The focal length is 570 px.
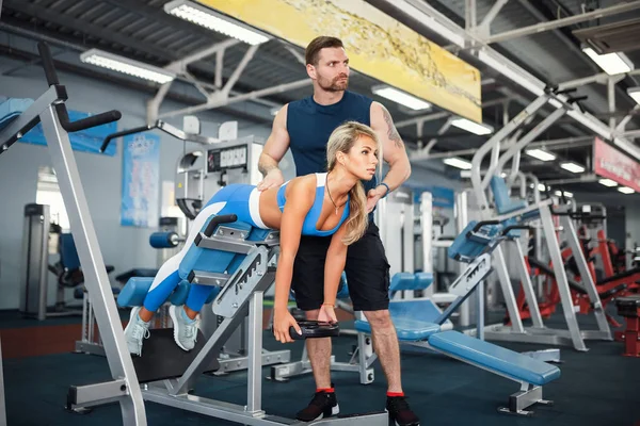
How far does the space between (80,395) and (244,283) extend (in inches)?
28.6

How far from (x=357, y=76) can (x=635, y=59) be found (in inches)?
159

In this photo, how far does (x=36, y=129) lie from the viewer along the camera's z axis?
24.2 ft

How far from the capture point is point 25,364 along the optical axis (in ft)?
12.6

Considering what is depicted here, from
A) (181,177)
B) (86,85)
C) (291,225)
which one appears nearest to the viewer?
(291,225)

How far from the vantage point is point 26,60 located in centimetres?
732

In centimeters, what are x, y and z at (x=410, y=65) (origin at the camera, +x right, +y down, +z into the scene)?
(81, -133, 512)

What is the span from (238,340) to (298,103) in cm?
228

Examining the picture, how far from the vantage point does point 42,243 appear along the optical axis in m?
6.55

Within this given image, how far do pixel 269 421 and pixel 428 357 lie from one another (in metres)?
2.55

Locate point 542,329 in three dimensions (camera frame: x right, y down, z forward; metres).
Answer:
(2.11, 1.11, 5.40)

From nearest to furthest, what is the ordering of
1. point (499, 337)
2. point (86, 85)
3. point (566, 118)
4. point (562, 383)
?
point (562, 383) < point (499, 337) < point (86, 85) < point (566, 118)

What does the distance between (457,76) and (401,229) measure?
1.82 meters

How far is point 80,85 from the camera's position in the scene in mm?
7992

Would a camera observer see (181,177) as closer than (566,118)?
Yes

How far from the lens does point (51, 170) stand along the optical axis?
7828mm

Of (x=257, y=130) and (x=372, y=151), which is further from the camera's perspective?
(x=257, y=130)

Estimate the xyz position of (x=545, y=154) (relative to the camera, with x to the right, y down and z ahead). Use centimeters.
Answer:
(479, -123, 1209)

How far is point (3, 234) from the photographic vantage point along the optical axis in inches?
290

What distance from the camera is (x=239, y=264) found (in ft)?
8.05

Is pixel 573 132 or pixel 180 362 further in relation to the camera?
pixel 573 132

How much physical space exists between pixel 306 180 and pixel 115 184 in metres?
6.94

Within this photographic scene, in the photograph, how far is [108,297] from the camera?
171 centimetres
